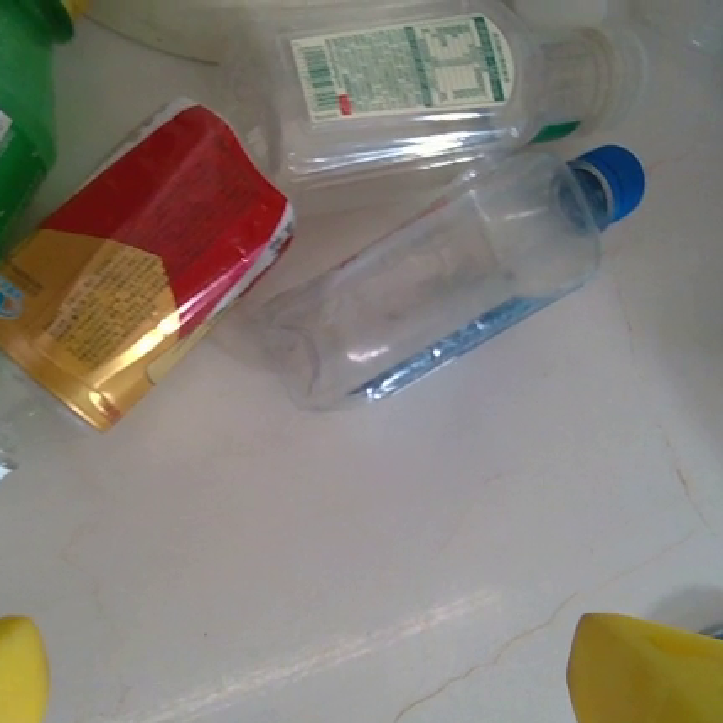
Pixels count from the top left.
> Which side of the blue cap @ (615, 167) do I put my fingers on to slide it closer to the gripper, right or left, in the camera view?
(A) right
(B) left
(A)
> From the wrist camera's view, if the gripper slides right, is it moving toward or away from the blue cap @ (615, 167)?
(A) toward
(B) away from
(A)
